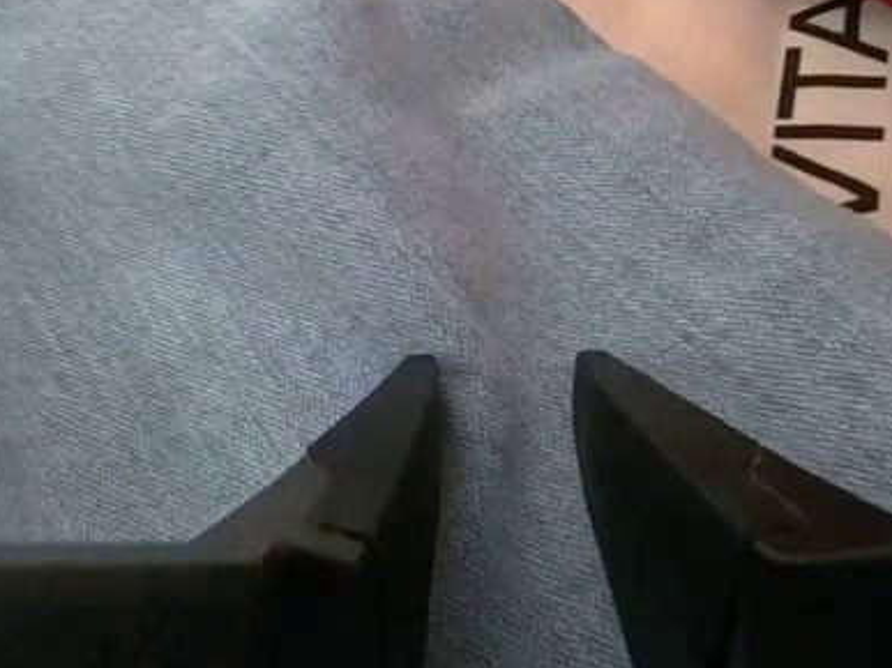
<question>Relative to the gripper's current aim, how far over and up or down is the white tote bag at pixel (844, 114)? A rough figure will do. Spell it out.</question>
<answer>Eight centimetres to the right and three centimetres up.</answer>
<question>How far should I advance the hand so its fingertips are level with the white tote bag at pixel (844, 114)? A rough figure will do. Spell it out.</question>
<answer>Six centimetres.</answer>
